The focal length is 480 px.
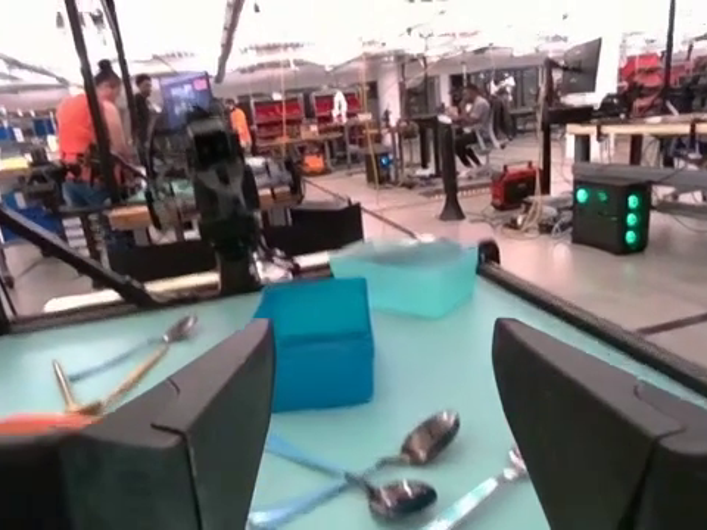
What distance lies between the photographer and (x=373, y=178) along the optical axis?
5.012 metres

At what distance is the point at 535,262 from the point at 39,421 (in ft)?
11.708

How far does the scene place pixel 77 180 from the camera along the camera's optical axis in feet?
8.017

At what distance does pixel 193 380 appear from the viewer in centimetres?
7.3

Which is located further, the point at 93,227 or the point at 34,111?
the point at 34,111

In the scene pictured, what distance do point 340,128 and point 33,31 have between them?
104.70 inches

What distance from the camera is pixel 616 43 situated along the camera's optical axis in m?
4.168

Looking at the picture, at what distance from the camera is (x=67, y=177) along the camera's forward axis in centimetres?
243.3

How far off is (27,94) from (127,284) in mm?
3894

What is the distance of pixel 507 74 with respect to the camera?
4674 millimetres

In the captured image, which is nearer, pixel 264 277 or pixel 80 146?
pixel 264 277

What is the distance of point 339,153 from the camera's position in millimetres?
4850

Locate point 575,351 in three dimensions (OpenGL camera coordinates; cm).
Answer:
(3.9, -1.5, -8.5)

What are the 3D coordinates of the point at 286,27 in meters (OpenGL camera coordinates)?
(-0.591, 2.090, -4.172)

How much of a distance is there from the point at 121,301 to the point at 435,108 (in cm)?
446.7

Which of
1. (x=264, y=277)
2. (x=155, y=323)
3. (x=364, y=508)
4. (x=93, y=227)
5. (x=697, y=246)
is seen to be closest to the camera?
(x=364, y=508)

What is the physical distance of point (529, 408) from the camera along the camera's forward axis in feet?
0.296

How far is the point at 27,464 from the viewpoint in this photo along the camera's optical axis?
3.4 cm

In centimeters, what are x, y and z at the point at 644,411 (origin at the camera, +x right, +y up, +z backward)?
(3.9, -2.0, -6.5)

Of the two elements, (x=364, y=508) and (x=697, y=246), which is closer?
(x=364, y=508)

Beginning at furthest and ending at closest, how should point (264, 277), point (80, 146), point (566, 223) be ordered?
1. point (566, 223)
2. point (80, 146)
3. point (264, 277)

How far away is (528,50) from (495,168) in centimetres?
113.9

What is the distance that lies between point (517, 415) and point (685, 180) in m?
3.904
